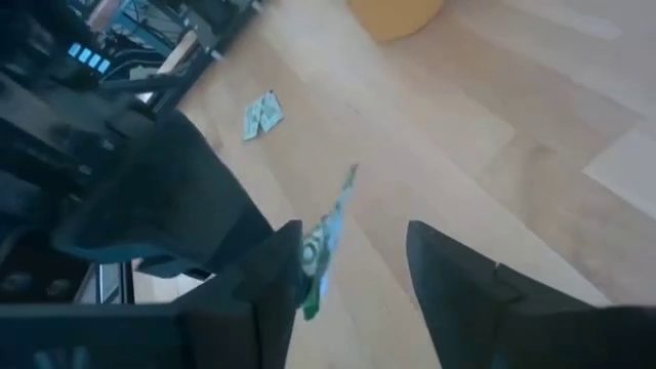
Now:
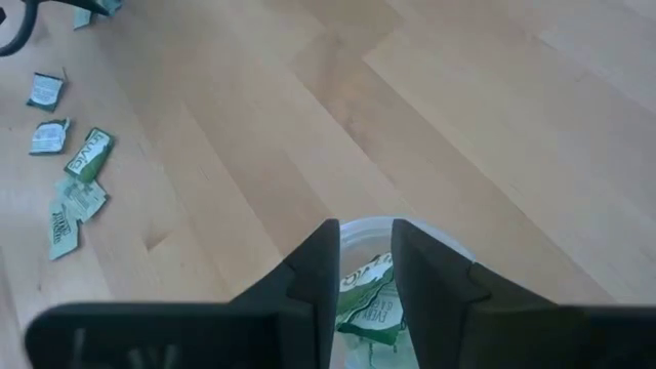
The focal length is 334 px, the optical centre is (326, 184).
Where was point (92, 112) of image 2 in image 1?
hidden
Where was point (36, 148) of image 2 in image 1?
hidden
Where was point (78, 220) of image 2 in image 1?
hidden
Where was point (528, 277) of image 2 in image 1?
out of view
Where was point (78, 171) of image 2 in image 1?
hidden
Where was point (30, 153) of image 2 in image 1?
hidden
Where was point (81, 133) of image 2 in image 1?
hidden
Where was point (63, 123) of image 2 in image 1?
hidden
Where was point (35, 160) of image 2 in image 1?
hidden
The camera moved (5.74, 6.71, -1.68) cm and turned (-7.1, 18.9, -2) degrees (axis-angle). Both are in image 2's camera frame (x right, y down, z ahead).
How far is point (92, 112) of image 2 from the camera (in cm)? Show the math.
Same point in image 1: hidden, so can't triangulate
Estimated depth ≈ 34.1 cm
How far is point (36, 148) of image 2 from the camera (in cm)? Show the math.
Same point in image 1: hidden, so can't triangulate
Estimated depth ≈ 34.6 cm
